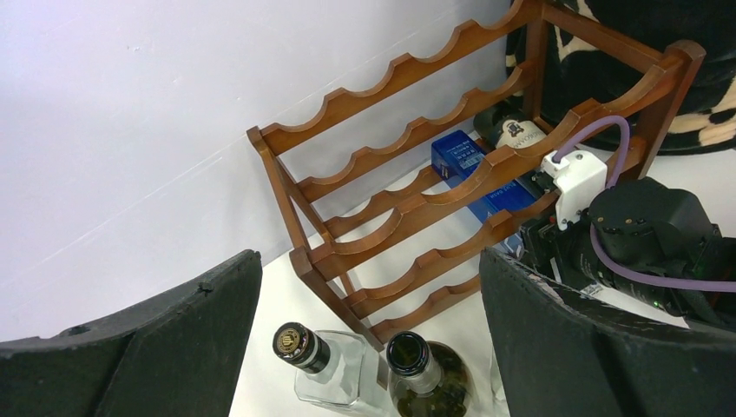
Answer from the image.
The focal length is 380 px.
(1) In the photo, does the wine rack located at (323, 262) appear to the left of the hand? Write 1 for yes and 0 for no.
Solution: 1
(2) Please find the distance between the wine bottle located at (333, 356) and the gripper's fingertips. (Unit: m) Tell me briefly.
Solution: About 0.216 meters.
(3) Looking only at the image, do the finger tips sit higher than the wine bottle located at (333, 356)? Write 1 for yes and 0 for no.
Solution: 1.
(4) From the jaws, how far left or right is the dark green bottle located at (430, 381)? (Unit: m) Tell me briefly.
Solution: Best guess: 0.043 meters to the right.
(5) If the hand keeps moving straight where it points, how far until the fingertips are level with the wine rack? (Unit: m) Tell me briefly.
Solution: 0.104 meters ahead.
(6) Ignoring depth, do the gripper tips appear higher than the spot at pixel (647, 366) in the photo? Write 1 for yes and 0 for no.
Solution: 1.
